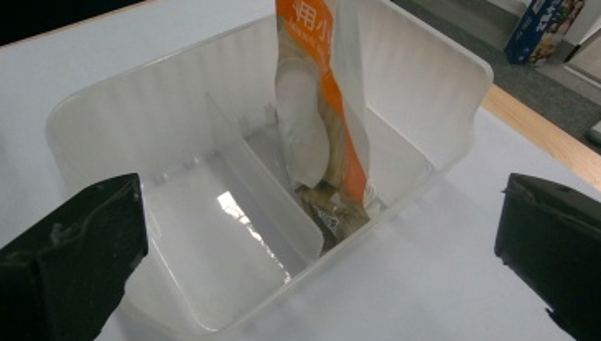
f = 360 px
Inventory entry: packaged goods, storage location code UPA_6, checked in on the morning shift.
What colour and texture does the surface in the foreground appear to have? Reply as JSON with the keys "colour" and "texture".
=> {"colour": "white or pale grey", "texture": "smooth"}
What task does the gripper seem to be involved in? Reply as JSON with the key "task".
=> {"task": "placing a packaged item into a divided bin or picking it out"}
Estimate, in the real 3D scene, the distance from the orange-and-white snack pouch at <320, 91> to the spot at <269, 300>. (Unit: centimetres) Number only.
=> 10.9
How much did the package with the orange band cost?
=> The photo can't show what it cost, so I can't tell.
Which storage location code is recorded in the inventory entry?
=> UPA_6
